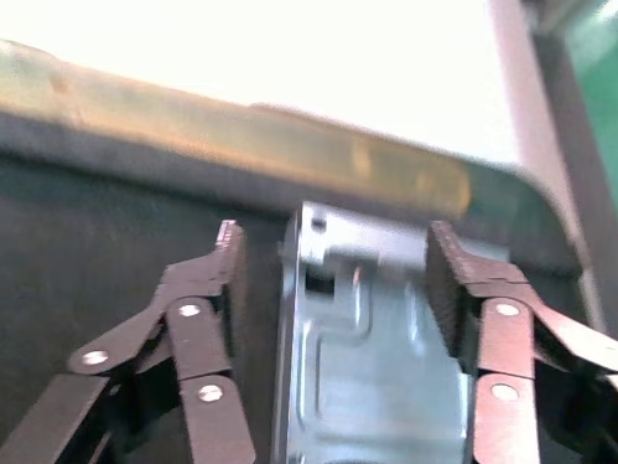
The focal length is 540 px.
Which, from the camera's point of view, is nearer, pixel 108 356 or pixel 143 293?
pixel 108 356

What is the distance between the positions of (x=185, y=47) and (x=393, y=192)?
0.146 metres

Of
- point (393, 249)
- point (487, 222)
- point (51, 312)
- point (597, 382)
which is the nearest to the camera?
point (597, 382)

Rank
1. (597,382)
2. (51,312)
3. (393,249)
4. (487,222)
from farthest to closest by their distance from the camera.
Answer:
(487,222) > (393,249) > (51,312) > (597,382)

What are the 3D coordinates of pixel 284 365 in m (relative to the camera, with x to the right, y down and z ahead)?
(-0.010, 0.053, 0.214)

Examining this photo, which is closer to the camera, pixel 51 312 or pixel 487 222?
pixel 51 312

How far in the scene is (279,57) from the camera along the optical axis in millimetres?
330

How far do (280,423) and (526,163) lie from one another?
26.1cm

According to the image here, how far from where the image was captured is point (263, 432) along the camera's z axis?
20.8 centimetres

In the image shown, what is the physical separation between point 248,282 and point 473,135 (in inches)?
8.20

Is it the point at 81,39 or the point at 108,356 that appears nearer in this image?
the point at 108,356

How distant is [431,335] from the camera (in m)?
0.235

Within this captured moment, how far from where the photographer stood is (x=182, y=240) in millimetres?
225

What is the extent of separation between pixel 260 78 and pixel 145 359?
23.8 cm

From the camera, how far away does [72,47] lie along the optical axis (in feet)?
0.914

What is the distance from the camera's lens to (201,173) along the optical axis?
0.767 feet

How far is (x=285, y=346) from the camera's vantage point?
0.218 meters

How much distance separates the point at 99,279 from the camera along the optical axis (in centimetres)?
20.4

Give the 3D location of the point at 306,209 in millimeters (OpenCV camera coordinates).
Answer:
(-1, -10, 231)

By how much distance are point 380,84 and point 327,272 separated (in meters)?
0.171

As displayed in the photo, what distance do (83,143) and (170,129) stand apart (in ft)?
0.125

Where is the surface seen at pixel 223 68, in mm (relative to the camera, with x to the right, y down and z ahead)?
(-49, -94, 310)

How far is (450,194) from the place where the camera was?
291mm
